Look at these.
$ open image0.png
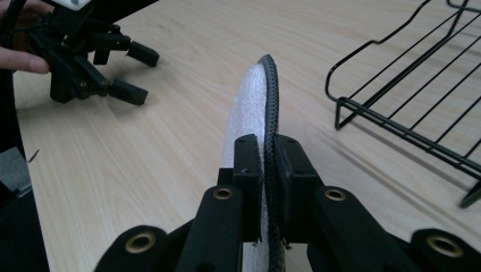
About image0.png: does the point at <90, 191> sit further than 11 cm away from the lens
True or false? True.
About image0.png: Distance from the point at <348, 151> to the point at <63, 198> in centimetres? Straight line: 28.0 cm.
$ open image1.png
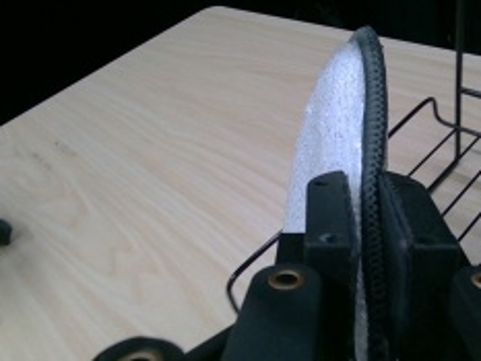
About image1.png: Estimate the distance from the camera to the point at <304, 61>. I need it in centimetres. Depth: 48.6 cm.
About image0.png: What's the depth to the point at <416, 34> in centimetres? Depth: 29.5 cm.
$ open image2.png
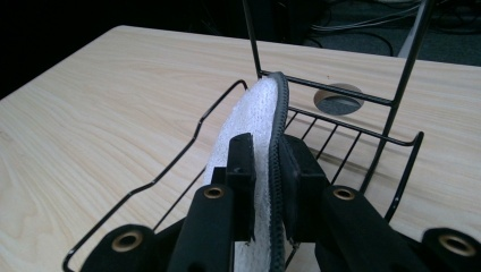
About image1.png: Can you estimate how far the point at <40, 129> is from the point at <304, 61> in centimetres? My estimate is 31.6 cm.
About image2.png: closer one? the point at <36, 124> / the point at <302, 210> The point at <302, 210> is the nearer one.
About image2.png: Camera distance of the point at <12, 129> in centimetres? I'd estimate 37.4 cm.
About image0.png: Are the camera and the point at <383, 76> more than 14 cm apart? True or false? True.
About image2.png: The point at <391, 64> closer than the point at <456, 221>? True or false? False.
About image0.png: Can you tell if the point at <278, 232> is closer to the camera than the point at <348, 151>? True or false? True.
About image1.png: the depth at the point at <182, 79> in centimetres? 54.0 cm.
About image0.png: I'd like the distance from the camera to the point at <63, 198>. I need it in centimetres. It's 24.6 cm away.
